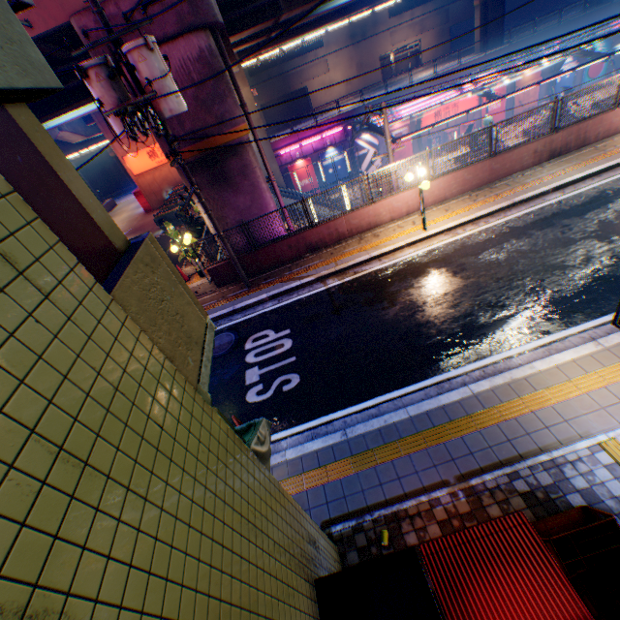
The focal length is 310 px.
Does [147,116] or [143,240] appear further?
[147,116]

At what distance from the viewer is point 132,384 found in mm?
1810

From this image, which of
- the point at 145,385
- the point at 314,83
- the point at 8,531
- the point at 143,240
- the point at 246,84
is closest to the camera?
the point at 8,531

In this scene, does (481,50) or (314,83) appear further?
(314,83)

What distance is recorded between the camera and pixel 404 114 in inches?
1244

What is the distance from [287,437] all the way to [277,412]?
2.57 feet

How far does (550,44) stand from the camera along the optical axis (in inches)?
1057

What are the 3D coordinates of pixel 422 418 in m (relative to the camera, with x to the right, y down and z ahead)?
(2.30, 2.22, 6.32)

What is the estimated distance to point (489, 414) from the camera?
5965 millimetres

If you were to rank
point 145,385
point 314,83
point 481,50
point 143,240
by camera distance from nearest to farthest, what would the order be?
1. point 145,385
2. point 143,240
3. point 481,50
4. point 314,83

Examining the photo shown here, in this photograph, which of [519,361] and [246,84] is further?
[246,84]

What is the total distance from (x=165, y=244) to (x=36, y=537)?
21.4 m

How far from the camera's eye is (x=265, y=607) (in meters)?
2.33

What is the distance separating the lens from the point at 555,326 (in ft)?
23.6

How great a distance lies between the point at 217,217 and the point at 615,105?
16.1 m

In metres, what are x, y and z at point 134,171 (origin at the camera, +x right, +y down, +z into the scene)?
(-15.04, -11.81, 26.52)

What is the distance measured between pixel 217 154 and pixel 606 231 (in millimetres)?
13041

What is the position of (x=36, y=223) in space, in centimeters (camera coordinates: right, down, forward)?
(-138, -44, 156)

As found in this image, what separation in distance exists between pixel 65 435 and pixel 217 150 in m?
12.7

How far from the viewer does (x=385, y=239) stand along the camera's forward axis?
12125 millimetres

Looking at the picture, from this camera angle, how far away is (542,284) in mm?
8258

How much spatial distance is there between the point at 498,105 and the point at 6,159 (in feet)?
140

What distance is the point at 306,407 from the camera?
25.2 feet
